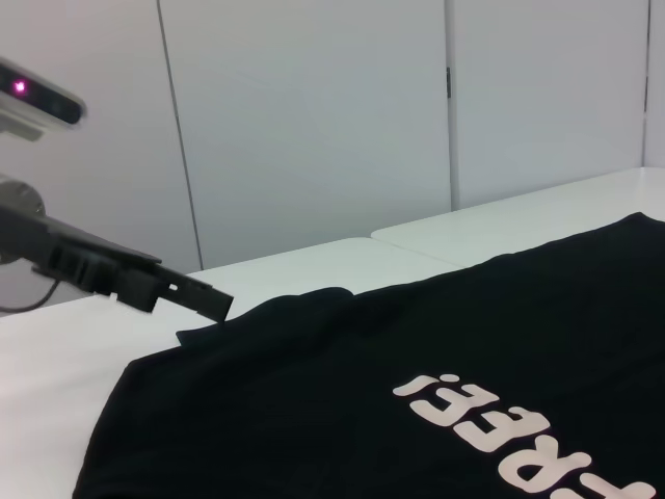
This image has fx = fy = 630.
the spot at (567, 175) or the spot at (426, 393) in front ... the spot at (426, 393)
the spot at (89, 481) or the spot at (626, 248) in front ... the spot at (89, 481)
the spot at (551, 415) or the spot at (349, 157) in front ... the spot at (551, 415)
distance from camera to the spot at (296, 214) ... 89 centimetres
